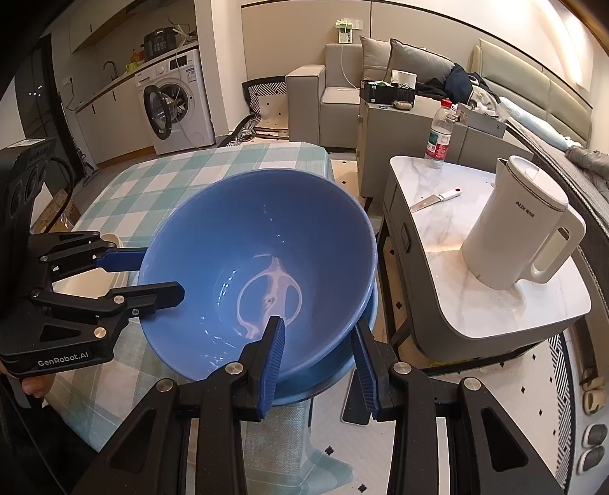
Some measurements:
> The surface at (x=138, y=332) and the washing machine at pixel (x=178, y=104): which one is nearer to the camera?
The surface at (x=138, y=332).
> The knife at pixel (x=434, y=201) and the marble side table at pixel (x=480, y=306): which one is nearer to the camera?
The marble side table.
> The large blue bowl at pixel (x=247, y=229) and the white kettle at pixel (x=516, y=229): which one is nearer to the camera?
The large blue bowl.
